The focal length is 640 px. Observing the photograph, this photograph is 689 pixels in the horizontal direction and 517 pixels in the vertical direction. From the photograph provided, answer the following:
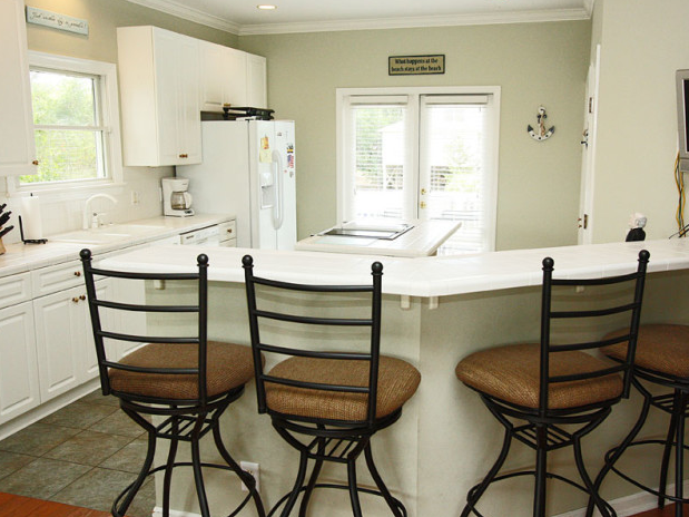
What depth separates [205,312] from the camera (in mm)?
1880

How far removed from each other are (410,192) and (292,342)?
425 cm

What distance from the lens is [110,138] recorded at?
4.84 meters

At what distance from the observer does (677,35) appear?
272 cm

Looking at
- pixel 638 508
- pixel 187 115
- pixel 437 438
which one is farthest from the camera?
pixel 187 115

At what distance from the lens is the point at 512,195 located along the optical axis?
6.04 m

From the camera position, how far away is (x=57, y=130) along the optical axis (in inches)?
174

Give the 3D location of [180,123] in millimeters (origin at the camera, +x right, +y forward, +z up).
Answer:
(-1319, 5170, 1091)

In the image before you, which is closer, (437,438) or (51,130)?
(437,438)

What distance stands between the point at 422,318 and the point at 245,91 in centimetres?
454

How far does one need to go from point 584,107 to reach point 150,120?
3702 millimetres

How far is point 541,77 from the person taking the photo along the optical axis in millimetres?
5800

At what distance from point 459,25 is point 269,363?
15.0 ft

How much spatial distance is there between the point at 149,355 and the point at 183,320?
0.94 feet

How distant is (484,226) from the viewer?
621 cm

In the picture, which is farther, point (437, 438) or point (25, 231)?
point (25, 231)

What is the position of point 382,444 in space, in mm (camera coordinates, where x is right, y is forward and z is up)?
(133, 2250, -648)

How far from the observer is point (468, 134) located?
20.1ft

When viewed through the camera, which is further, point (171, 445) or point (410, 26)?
point (410, 26)

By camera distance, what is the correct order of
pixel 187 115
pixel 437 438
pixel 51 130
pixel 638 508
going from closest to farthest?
pixel 437 438 < pixel 638 508 < pixel 51 130 < pixel 187 115

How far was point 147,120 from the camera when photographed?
4895 millimetres

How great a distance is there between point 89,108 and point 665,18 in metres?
3.80

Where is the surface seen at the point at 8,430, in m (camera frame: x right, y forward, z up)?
(-1.79, 3.45, -0.92)
